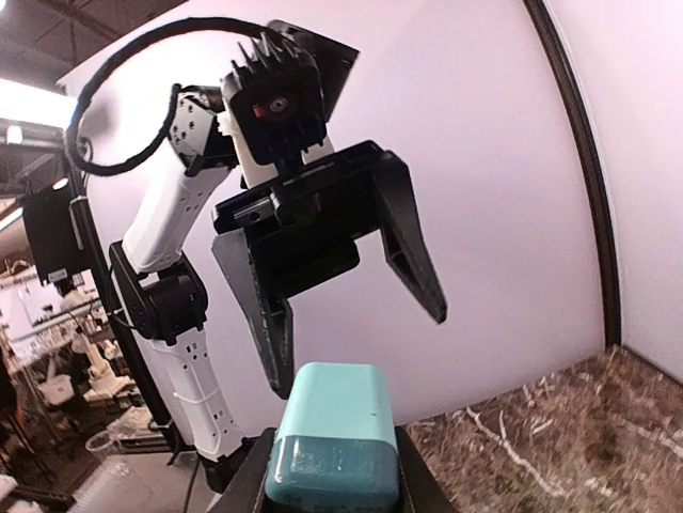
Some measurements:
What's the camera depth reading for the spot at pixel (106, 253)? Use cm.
68.1 centimetres

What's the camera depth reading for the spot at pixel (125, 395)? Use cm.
110.8 centimetres

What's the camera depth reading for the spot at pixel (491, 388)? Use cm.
66.2 centimetres

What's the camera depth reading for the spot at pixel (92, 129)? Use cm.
63.5 centimetres

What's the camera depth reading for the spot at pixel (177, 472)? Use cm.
64.4 centimetres

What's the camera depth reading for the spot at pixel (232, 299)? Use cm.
68.4 centimetres

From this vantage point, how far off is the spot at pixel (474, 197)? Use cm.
61.3 centimetres

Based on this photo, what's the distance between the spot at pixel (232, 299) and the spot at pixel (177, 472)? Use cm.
40.5 centimetres

